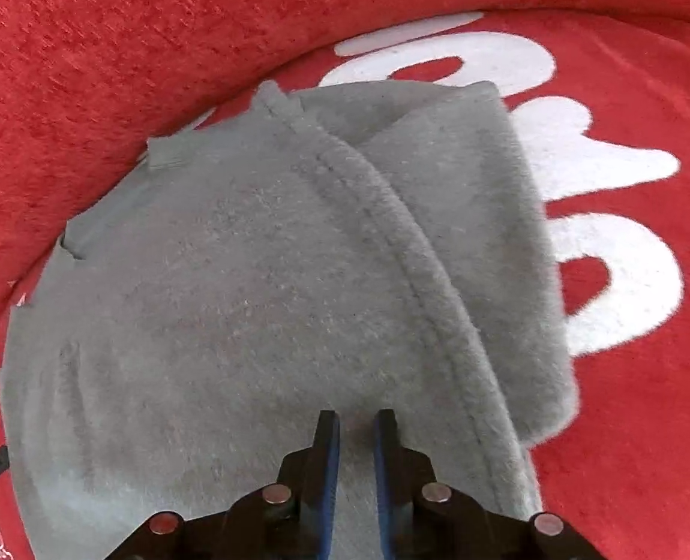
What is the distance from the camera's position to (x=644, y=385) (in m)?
0.111

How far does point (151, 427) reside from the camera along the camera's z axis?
0.530 ft

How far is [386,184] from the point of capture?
0.501 ft

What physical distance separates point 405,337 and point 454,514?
0.074 meters

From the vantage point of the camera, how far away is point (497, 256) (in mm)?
134

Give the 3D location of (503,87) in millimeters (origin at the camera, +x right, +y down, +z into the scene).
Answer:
(90, -115, 180)

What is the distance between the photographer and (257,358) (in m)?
0.153

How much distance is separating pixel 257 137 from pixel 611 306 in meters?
0.199

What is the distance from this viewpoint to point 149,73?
17.2cm

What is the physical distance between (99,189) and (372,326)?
27.0 cm

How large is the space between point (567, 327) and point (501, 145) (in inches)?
3.33

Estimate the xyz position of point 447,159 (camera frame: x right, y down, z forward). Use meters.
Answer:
(0.044, -0.054, 0.152)

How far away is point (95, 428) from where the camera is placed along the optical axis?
0.177m

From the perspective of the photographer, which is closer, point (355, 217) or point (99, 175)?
point (355, 217)

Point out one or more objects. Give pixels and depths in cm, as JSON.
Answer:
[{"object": "garment", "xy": [245, 310], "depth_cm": 16.2}]

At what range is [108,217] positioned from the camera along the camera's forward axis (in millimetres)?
250

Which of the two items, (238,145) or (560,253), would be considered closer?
(560,253)

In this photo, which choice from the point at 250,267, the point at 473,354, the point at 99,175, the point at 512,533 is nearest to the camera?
the point at 512,533
